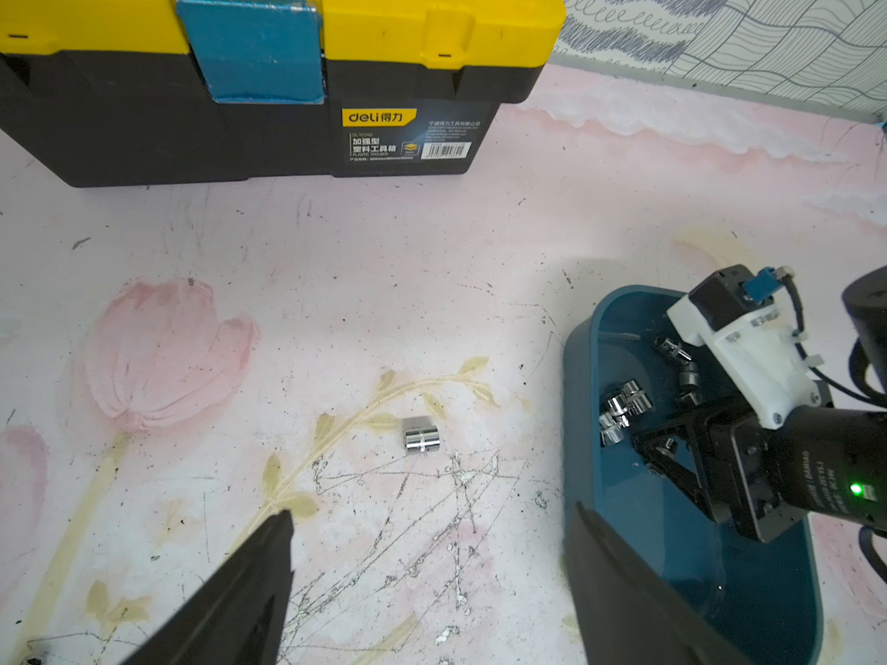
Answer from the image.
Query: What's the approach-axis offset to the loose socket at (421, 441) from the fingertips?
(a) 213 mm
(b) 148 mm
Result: (b)
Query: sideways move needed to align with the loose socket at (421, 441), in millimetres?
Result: Left: 8 mm.
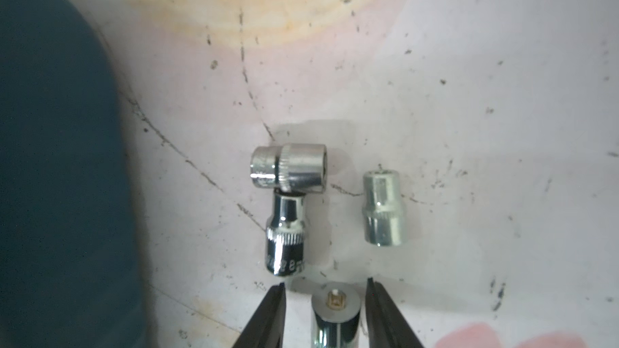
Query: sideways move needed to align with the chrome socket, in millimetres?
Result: Right: 4 mm.
